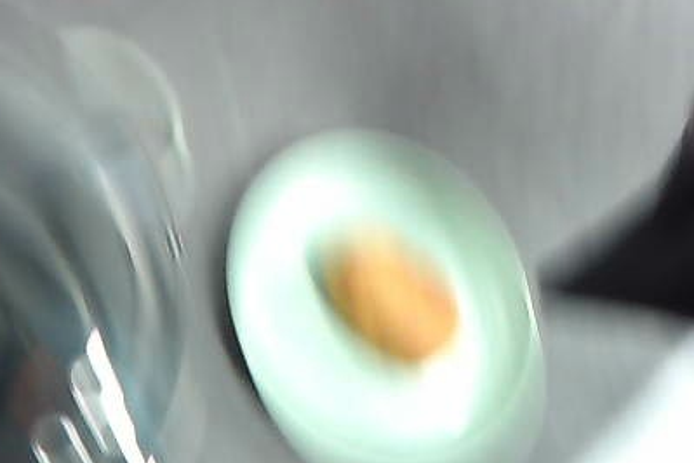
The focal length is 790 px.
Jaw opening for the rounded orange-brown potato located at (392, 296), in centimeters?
Around 6 cm across.

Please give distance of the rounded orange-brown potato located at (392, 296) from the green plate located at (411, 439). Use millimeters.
Straight line: 89 mm.

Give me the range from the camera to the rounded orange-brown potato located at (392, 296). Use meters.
Close to 0.46 m.

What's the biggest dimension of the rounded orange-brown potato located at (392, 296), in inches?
around 4 in

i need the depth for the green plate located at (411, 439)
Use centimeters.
About 48 cm.

